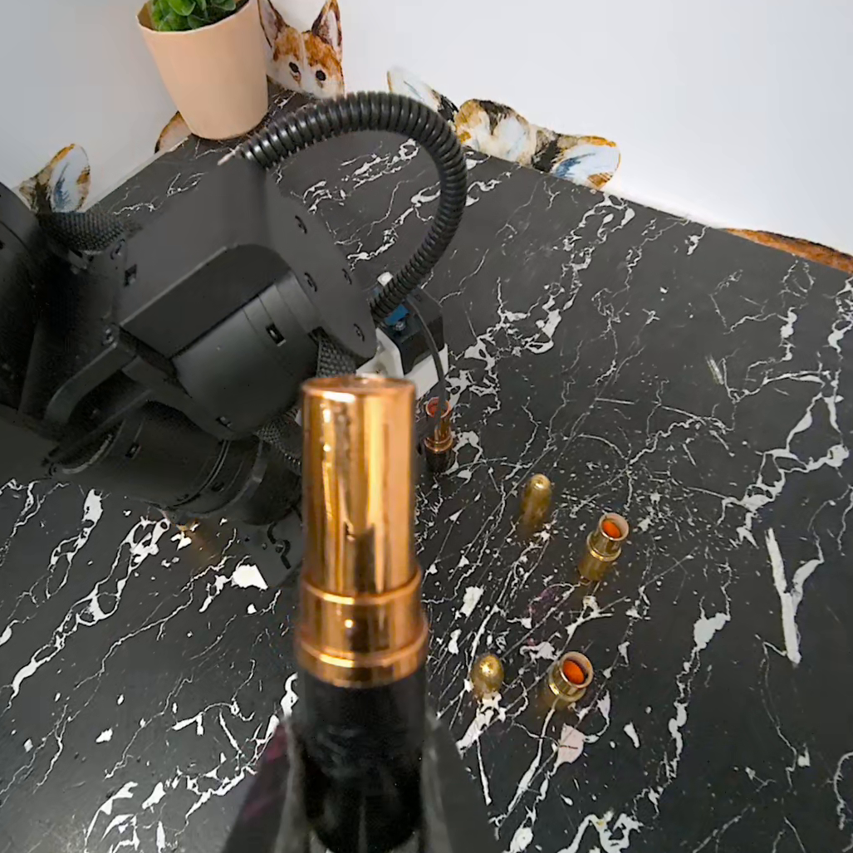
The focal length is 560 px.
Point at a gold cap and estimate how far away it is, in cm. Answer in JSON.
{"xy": [364, 623], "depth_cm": 7.2}
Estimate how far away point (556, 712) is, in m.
0.33
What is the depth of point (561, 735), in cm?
31.9
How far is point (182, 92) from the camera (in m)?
0.66
